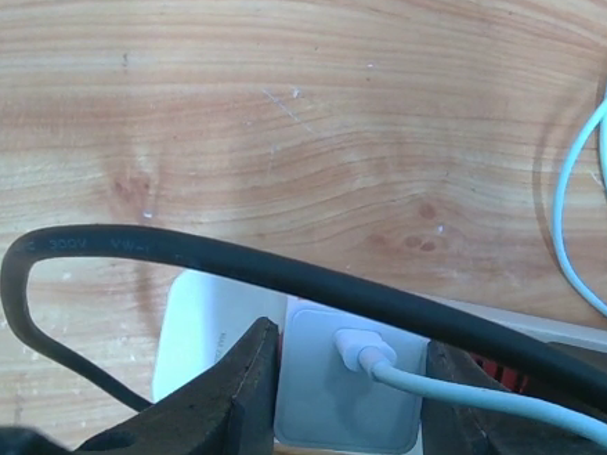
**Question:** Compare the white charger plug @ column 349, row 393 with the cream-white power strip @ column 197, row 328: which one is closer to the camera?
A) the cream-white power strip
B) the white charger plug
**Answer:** B

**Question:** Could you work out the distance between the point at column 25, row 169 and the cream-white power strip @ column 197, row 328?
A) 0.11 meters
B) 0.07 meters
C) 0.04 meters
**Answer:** B

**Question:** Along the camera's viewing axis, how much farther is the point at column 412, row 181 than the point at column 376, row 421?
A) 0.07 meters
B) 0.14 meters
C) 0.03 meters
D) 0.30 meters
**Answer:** A

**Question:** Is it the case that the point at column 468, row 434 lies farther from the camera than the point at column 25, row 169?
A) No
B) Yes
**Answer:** A

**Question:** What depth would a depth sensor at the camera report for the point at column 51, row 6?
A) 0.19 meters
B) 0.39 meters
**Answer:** A

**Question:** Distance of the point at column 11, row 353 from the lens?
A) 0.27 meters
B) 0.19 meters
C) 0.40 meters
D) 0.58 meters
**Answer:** B

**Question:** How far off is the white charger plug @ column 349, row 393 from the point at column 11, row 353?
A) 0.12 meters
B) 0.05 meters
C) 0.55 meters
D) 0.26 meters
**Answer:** A

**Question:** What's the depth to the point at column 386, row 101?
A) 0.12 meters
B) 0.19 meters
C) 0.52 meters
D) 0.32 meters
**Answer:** B

